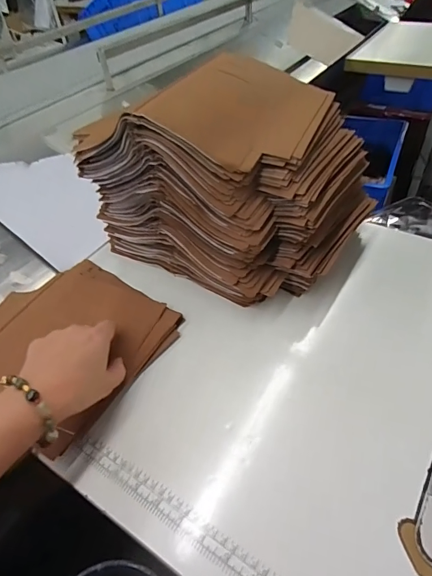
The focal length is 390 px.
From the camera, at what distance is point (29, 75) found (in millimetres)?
1171

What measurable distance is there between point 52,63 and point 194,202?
1032 mm

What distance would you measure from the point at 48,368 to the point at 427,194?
1.680 m

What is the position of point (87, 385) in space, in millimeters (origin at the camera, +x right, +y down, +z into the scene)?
(-122, 93, 377)

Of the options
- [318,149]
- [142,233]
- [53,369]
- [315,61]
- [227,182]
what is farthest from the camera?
[315,61]

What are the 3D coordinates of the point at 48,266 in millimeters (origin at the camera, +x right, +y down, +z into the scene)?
(-309, -40, 728)

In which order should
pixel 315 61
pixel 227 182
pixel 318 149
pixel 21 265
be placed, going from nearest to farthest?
pixel 227 182 → pixel 318 149 → pixel 21 265 → pixel 315 61

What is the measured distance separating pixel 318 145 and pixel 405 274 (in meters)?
0.219

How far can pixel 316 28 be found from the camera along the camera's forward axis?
1.499 meters

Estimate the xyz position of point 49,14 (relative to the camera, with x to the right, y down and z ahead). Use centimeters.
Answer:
(-68.3, -112.1, 161.9)

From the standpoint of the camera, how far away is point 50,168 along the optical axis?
81.5cm

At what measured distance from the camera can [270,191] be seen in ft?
1.532

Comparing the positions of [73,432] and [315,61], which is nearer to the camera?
[73,432]

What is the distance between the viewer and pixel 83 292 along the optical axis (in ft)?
1.759

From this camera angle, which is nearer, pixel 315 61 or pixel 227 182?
pixel 227 182

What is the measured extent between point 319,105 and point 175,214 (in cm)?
25.8

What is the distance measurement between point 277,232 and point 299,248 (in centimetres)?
3.3

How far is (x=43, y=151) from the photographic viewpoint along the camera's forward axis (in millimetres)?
886

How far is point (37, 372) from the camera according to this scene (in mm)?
358

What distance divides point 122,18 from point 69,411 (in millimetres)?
1715

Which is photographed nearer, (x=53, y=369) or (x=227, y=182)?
(x=53, y=369)

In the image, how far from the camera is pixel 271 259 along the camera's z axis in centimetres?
48.9

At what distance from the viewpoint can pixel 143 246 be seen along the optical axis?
0.566 metres
